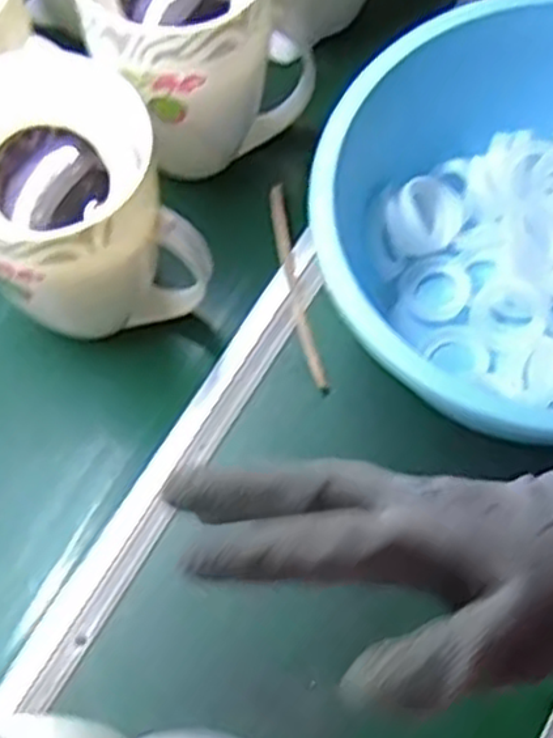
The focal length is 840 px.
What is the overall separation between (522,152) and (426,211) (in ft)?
0.295

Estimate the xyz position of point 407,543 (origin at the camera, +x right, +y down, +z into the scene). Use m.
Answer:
(0.043, 0.058, 0.274)

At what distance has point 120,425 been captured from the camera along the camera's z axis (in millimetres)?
729

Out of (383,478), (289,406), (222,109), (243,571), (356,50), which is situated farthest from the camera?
(356,50)

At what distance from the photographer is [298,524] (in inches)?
10.70

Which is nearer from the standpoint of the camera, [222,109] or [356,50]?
[222,109]

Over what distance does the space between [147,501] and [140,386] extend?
113 mm

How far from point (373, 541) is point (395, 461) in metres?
0.442

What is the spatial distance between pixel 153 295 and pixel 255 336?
0.098 meters

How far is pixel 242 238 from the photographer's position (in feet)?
2.826

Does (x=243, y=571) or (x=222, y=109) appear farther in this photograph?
(x=222, y=109)

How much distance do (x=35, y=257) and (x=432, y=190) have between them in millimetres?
351

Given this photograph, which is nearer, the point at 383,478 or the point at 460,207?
the point at 383,478

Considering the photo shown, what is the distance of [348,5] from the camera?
846 millimetres

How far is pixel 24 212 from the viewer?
2.030 ft

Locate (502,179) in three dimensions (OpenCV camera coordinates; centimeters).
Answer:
(18.8, -15.2, 73.4)

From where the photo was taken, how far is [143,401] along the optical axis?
0.736 metres

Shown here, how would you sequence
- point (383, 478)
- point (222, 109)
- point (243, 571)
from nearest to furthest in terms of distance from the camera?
point (243, 571), point (383, 478), point (222, 109)

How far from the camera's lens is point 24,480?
0.718 meters

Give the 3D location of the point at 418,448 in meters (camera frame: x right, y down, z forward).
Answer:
(0.119, 0.068, 0.706)

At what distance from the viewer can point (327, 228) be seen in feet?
2.029

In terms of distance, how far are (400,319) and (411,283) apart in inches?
1.38

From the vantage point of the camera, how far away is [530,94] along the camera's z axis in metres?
0.735
